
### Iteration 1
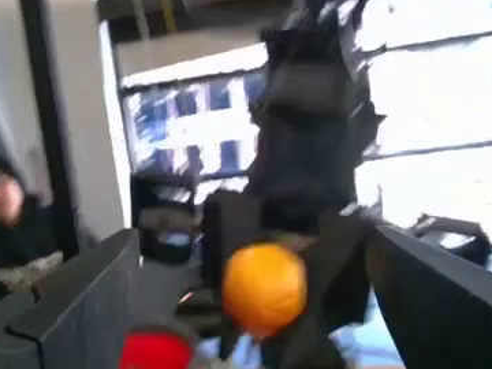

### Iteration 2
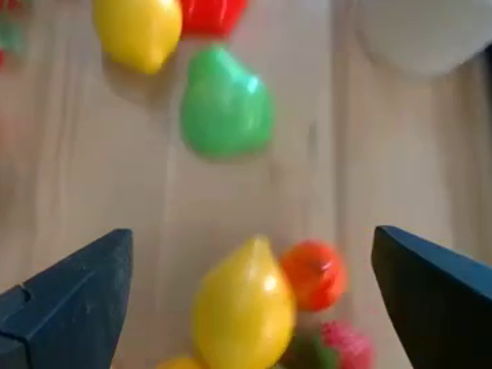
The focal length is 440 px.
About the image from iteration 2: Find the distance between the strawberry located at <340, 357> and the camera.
approximately 7.2 in

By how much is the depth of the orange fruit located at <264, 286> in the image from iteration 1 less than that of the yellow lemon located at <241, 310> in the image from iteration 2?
0.9 in

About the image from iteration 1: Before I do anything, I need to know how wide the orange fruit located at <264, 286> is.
approximately 1.2 in

